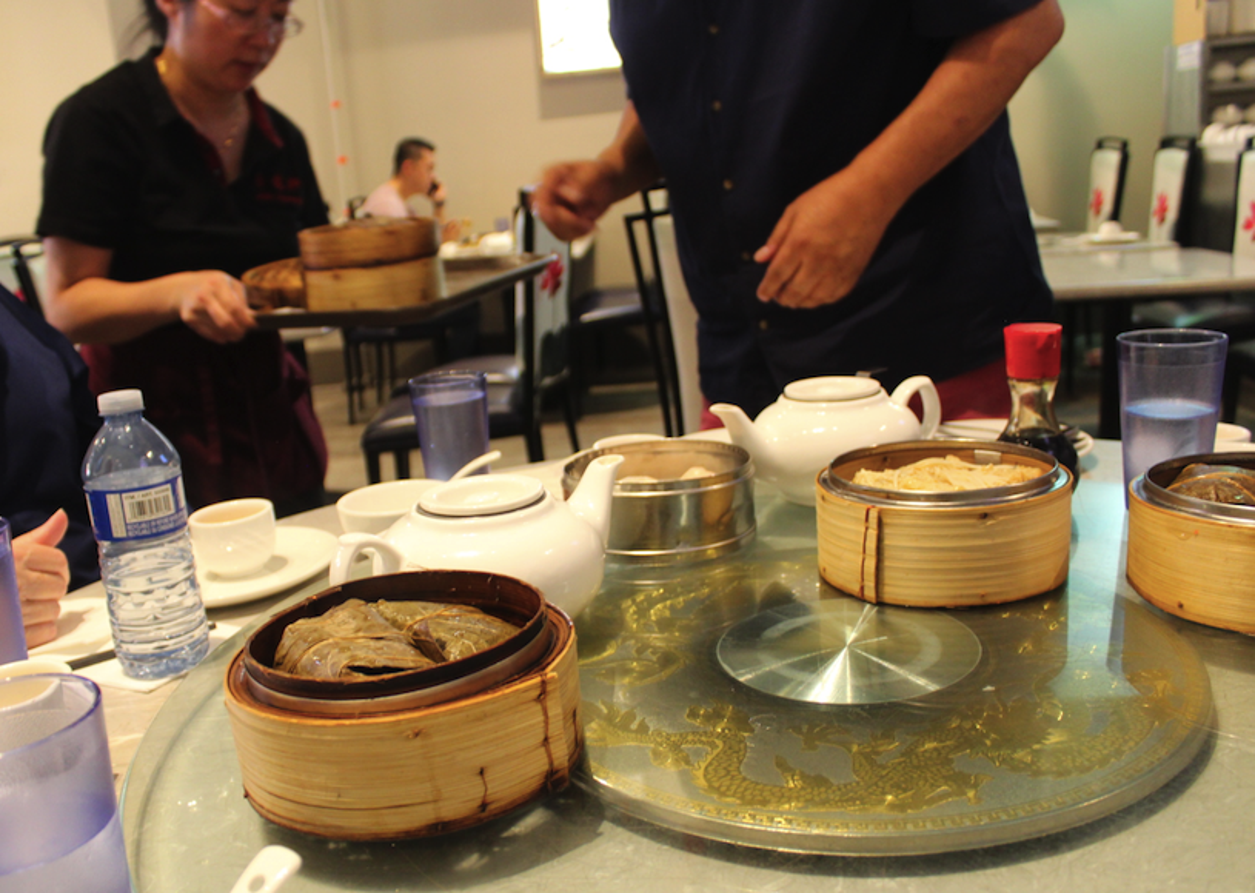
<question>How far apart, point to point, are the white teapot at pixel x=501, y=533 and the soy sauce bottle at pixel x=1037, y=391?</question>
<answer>About 454mm.</answer>
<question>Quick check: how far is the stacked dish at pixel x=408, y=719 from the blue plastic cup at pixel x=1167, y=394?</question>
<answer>About 672mm.</answer>
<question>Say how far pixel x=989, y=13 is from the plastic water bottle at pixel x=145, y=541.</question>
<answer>About 845mm.</answer>
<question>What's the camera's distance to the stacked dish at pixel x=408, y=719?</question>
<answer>About 753mm.</answer>
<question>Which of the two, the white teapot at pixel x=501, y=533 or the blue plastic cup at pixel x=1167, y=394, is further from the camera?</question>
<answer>The blue plastic cup.</answer>
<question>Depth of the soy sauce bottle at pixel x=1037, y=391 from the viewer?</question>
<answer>About 1158mm.</answer>
